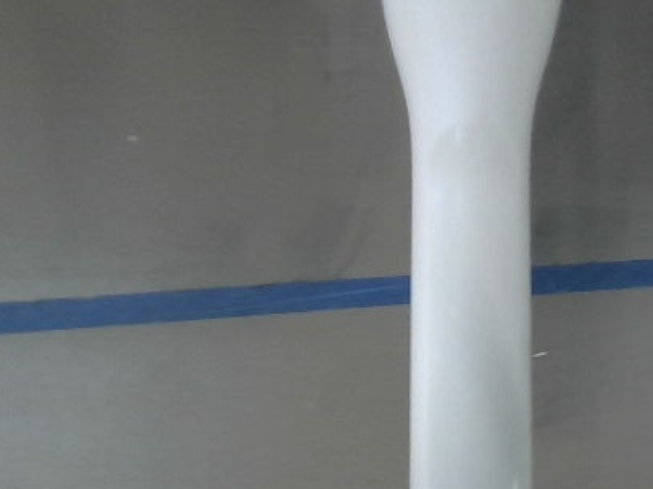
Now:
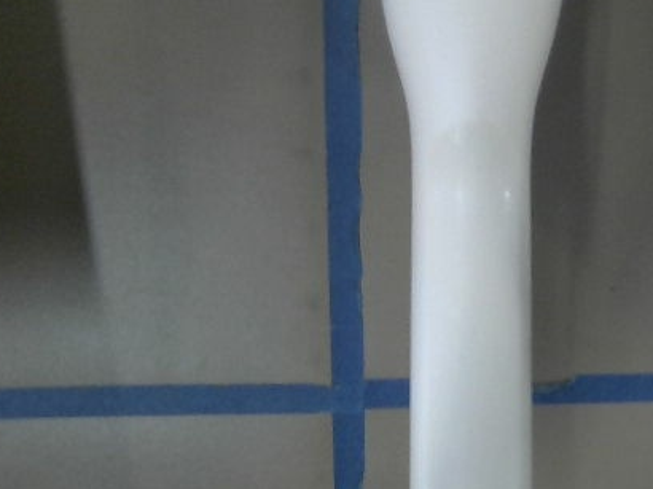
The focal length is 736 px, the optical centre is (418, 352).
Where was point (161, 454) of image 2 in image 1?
out of view
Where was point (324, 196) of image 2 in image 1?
out of view
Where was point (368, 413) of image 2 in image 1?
out of view
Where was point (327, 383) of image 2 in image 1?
out of view
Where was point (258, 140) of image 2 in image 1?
out of view
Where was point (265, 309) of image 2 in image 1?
out of view
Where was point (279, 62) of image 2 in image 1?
out of view
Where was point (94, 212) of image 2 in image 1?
out of view
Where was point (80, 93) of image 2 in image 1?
out of view
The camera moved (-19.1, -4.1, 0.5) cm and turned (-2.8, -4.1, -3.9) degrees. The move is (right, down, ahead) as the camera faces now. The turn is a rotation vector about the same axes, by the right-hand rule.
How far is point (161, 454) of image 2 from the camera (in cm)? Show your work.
Match in image 1: out of view, so can't triangulate
Depth ≈ 22.7 cm
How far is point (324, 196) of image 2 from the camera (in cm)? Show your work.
Match in image 1: out of view, so can't triangulate
Depth ≈ 20.6 cm
